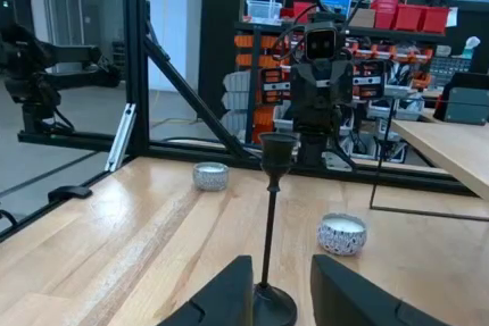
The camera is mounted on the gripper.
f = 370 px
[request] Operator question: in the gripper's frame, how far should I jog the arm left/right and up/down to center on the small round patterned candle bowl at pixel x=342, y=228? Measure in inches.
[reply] 4 inches right; 5 inches down
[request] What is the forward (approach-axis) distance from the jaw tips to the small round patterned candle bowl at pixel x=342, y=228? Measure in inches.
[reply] 12 inches
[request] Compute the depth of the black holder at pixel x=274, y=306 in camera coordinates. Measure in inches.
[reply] 14 inches
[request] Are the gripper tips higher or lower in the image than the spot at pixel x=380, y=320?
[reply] higher
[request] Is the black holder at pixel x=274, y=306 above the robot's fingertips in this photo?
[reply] no
